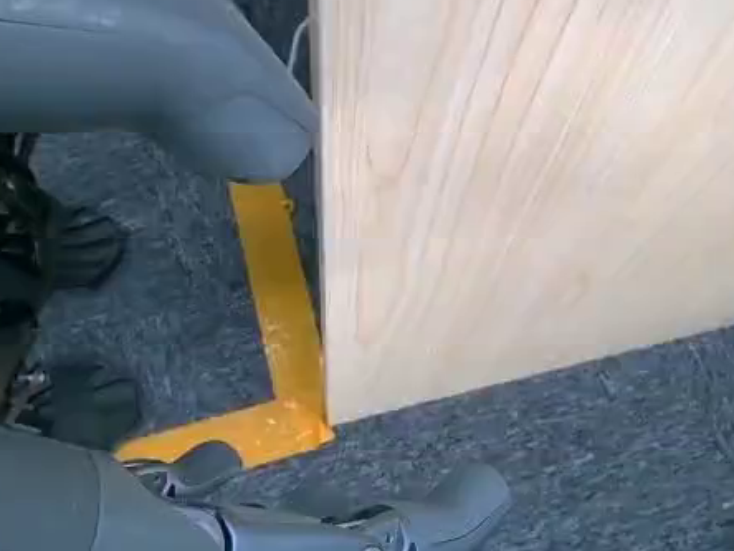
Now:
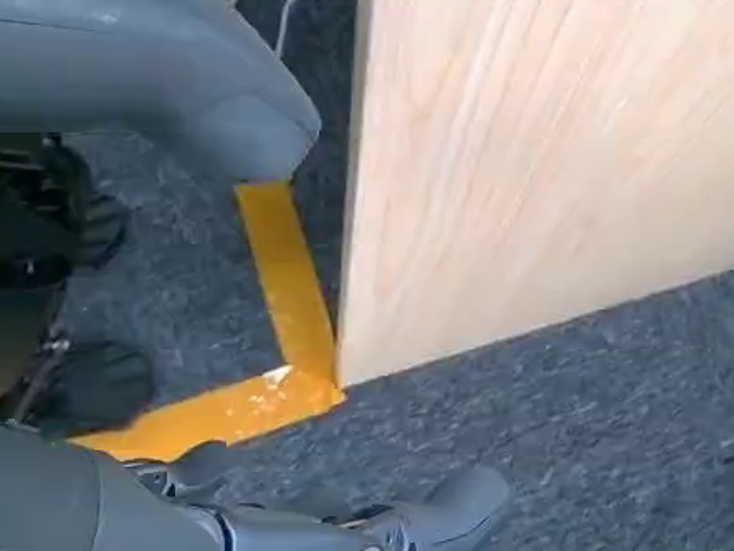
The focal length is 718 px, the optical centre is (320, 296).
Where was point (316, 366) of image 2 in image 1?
[307, 401]
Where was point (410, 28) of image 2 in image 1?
[373, 96]
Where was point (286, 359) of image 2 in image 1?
[276, 393]
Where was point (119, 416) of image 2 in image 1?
[103, 443]
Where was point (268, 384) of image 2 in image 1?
[257, 418]
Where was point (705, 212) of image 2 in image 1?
[710, 270]
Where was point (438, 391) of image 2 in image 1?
[430, 433]
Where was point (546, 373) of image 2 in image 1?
[543, 420]
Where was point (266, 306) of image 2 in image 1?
[261, 337]
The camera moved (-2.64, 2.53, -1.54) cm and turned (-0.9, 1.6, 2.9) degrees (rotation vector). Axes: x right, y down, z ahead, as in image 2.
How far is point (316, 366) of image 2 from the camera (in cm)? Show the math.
Match in image 1: (307, 401)
Lens distortion: small
Without the rotation = (307, 401) rotated by (0.9, -1.6, -2.9) degrees = (292, 391)
Disparity in y = 391 - 366 = 25 px
Pixels from centre = 391 - 296 = 95 px
Depth = (focal length * move down - pixels from centre * move ahead) / disparity = (718 * 2.53 - 95 * (-1.54)) / 25 = (1816.54 - (-146.3)) / 25 = 1962.84 / 25 = 78.5 cm
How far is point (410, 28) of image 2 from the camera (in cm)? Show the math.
Match in image 1: (373, 96)
Lens distortion: small
Without the rotation = (373, 96) rotated by (0.9, -1.6, -2.9) degrees = (343, 82)
Disparity in x = 343 - 410 = -67 px
Pixels from centre = 343 - 320 = 23 px
Depth = (focal length * move right - pixels from centre * move ahead) / disparity = (718 * (-2.64) - 23 * (-1.54)) / (-67) = (-1895.52 - (-35.42)) / (-67) = -1860.1 / (-67) = 27.8 cm
